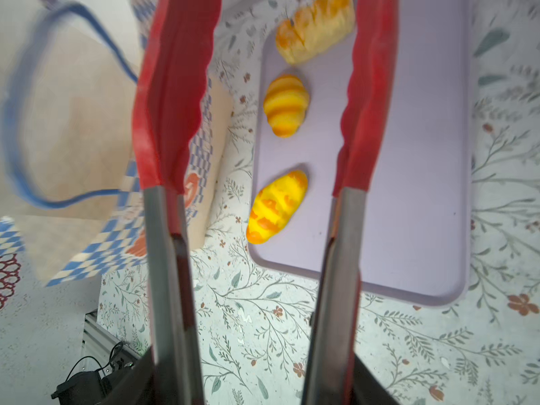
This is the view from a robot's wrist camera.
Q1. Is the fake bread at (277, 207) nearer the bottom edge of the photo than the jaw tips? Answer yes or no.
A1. No.

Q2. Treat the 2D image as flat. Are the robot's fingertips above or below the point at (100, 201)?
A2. The robot's fingertips appear below the point at (100, 201) in the 2D image.

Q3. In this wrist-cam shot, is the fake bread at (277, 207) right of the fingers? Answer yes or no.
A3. yes

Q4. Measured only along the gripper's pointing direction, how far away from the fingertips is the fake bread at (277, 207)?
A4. 0.22 m from the fingertips.

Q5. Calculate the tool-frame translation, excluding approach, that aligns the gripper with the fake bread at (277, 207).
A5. Go 0.04 m to the right and 0.07 m down.

